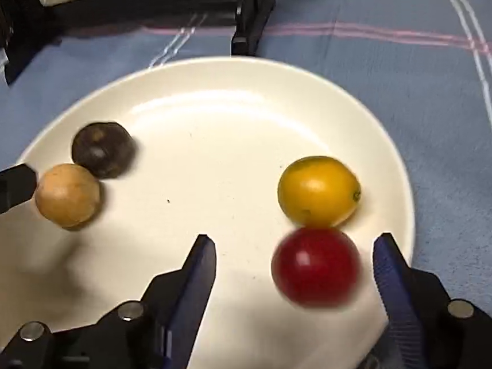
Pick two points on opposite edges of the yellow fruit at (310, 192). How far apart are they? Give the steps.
Physical size ≈ 4.1 cm
Opposite edges: (277, 192), (361, 192)
Apparent size = 361 − 277 = 84 px
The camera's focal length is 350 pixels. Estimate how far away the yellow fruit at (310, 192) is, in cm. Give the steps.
Depth = focal length × physical size / apparent size = 350 × 4.1 / 84 = 17.1 cm
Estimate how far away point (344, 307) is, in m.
0.147
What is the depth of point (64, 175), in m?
0.182
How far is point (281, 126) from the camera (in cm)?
23.3
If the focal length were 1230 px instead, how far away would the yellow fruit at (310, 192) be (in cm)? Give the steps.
Depth = focal length × physical size / apparent size = 1230 × 4.1 / 84 = 60.0 cm
